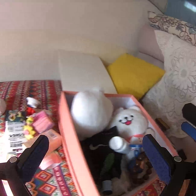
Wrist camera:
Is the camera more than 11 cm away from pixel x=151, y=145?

no

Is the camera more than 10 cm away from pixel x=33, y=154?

no

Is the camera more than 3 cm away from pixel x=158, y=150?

yes

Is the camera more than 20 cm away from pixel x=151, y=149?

no

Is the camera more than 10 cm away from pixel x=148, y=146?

no

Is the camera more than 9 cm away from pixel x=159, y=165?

no

